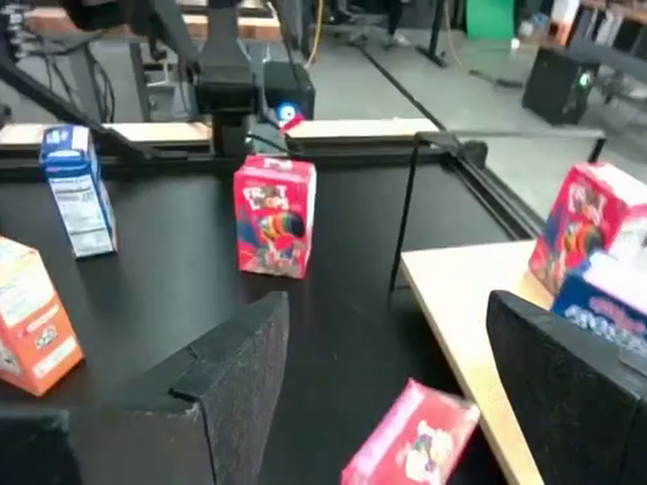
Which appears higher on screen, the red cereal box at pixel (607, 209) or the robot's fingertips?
the red cereal box at pixel (607, 209)

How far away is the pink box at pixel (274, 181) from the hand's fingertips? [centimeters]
33

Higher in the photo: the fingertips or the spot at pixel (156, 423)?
the fingertips

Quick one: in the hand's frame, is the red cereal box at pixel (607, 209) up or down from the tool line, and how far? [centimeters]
down 5

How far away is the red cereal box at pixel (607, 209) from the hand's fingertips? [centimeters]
33

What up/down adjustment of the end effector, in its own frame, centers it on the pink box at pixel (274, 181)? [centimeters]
down 4

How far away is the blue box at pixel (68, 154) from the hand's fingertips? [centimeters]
43

